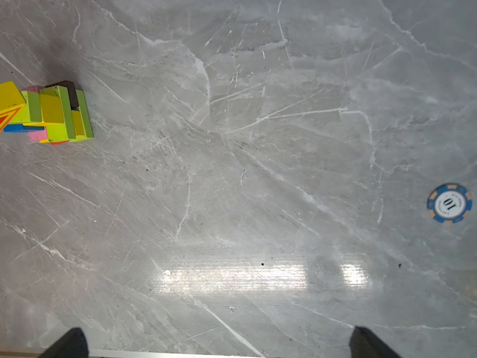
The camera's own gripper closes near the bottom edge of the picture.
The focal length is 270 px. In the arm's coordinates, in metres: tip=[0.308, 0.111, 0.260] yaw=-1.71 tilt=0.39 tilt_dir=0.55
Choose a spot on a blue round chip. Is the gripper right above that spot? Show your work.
Blue round chip: at (449, 203)
Spot straight below the gripper: (265, 197)
Offset right in the image ≈ 0.194 m
Offset up in the image ≈ 0.003 m
Image right, in the arm's axes = (cos(yaw), sin(yaw)) = (cos(-1.71), sin(-1.71)) = (-0.139, -0.990)
Image up, in the arm's axes = (-sin(yaw), cos(yaw)) = (0.990, -0.139)
Move = offset right * image right + offset up * image up = 0.194 * (-0.139, -0.990) + 0.003 * (0.990, -0.139) = (-0.024, -0.192) m
New position = tip + move = (0.308, 0.111) + (-0.024, -0.192) = (0.284, -0.081) m
Distance to move = sqrt((-0.024)^2 + (-0.192)^2) = 0.193 m
Lined up (within 0.02 m)? 0.193 >= 0.02, so no
